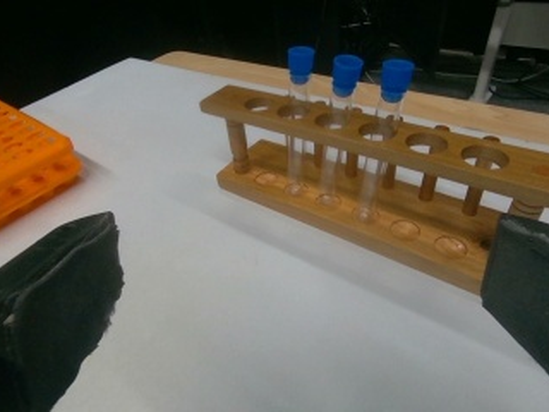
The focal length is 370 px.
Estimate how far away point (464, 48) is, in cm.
194.3
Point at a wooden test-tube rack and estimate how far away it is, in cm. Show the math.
Location: (429, 229)
Edges: (368, 248), (400, 124)
Span in pixels = sqrt((400 - 368)^2 + (248 - 124)^2) = 128 px
True span ≈ 8.8 cm
Depth = focal length * true span / span in pixels = 370 * 8.8 / 128 = 25.4 cm
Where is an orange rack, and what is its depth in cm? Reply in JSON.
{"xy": [4, 162], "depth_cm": 32.8}
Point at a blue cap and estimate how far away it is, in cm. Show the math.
Location: (347, 64)
Edges: (342, 94), (350, 56)
Span in pixels = sqrt((350 - 342)^2 + (94 - 56)^2) = 39 px
True span ≈ 2.2 cm
Depth = focal length * true span / span in pixels = 370 * 2.2 / 39 = 20.9 cm
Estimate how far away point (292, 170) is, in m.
0.29
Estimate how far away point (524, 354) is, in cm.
19.9
